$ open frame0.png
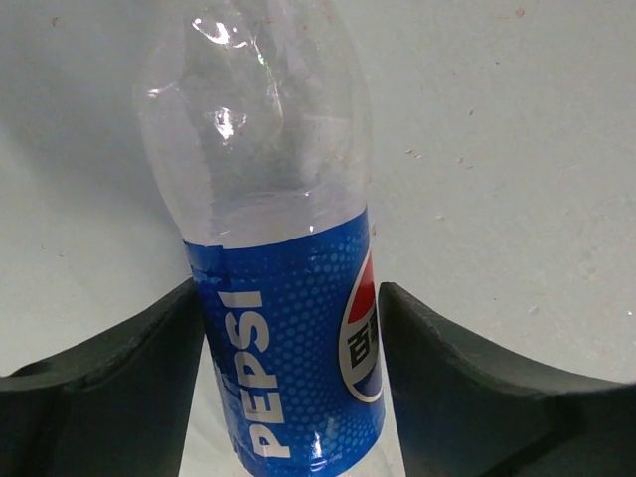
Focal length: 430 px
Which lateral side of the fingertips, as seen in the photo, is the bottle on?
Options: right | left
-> left
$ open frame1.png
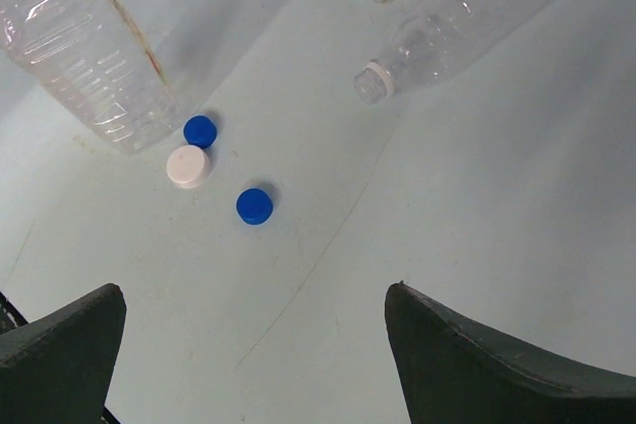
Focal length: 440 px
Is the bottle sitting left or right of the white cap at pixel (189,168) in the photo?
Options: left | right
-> left
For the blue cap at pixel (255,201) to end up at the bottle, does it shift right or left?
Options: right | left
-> left
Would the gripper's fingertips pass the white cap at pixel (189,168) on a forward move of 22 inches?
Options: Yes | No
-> Yes
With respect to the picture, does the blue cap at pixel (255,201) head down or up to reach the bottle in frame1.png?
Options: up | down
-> up
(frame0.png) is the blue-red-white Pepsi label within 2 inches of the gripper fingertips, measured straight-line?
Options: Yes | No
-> Yes
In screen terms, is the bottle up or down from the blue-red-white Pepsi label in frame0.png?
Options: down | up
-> up
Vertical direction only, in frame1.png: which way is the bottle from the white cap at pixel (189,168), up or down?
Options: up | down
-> up
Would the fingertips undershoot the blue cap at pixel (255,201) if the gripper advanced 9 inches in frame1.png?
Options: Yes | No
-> No
